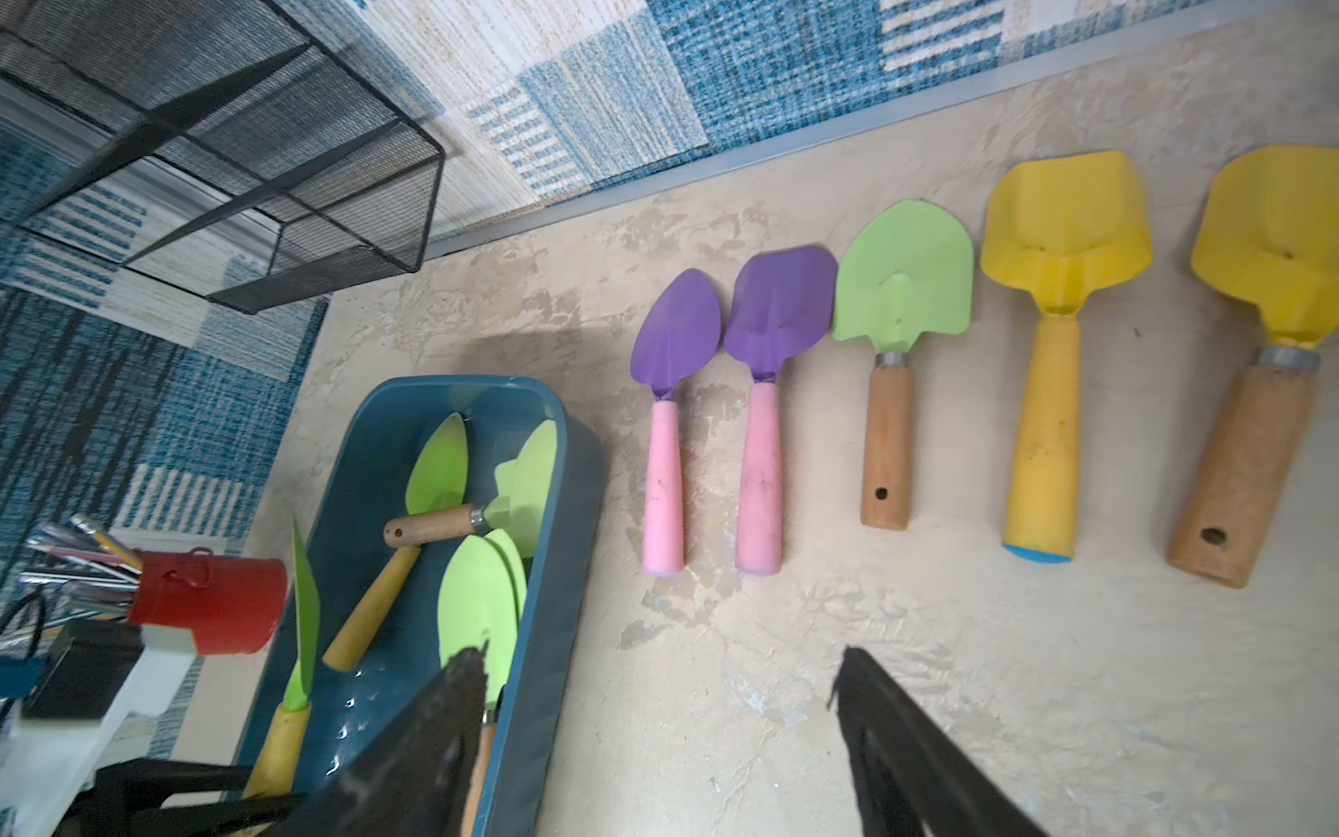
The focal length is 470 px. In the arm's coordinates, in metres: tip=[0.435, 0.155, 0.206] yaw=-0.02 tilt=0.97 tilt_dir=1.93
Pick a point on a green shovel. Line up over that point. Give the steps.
Green shovel: pixel (901, 275)
Spot straight below the gripper: (835, 656)
Error right in the image ≈ 0.065 m
Error up in the image ≈ 0.187 m
Image right, in the arm's axes = (cos(yaw), sin(yaw)) = (cos(-0.02), sin(-0.02)) = (1.000, -0.020)
Image up, in the arm's axes = (-sin(yaw), cos(yaw)) = (0.020, 1.000)
Move = error right × image right + error up × image up = 0.065 × (1.000, -0.020) + 0.187 × (0.020, 1.000) = (0.069, 0.186) m
Goal = tip + move = (0.435, 0.155) + (0.069, 0.186) = (0.504, 0.341) m
Length of the move = √(0.069² + 0.186²) = 0.198 m
Lined up before the move (within 0.02 m)? 0.198 ≥ 0.02, so no
